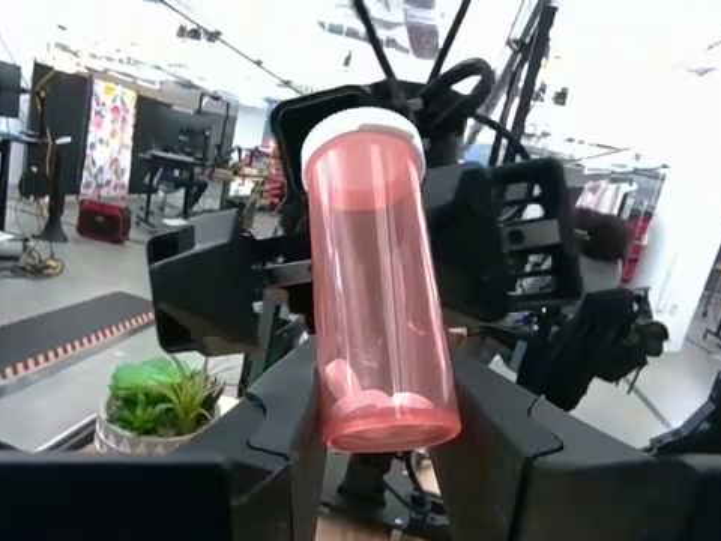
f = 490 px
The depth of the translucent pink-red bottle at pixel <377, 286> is 4 in.
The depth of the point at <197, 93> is 209 in.
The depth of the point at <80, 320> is 117 in.
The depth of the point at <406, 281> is 4 in.
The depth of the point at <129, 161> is 207 in.
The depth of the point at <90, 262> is 162 in.
